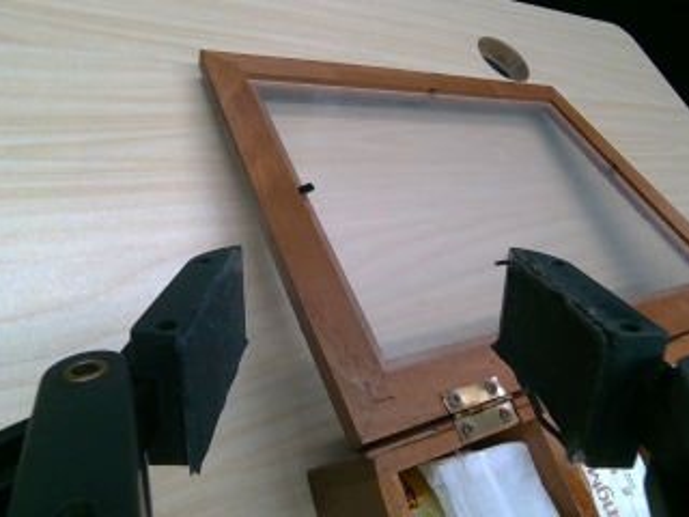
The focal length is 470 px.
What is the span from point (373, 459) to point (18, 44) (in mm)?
224

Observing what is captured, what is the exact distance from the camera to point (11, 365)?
14.4 cm

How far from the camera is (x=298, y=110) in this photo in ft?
0.820

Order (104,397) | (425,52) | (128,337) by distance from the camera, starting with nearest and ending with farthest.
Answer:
(104,397) < (128,337) < (425,52)

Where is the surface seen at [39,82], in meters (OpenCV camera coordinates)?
(-0.130, -0.075, 0.195)

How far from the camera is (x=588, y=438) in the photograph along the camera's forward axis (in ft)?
0.243

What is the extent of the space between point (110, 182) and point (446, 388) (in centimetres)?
15.1

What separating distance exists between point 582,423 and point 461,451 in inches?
2.98

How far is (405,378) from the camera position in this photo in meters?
0.144

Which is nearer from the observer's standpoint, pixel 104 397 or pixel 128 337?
pixel 104 397

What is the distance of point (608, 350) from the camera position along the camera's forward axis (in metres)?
0.070

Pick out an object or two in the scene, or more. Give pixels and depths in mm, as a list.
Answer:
- lid [311,259]: 162 mm

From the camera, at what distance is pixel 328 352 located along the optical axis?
0.142 metres

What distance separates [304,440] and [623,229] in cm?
27.3

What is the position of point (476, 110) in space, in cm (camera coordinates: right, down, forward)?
(9.0, -10.1, 32.1)

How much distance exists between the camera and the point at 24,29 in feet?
0.673

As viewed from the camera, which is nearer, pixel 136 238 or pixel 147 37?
pixel 136 238

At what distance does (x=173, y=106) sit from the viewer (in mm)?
218
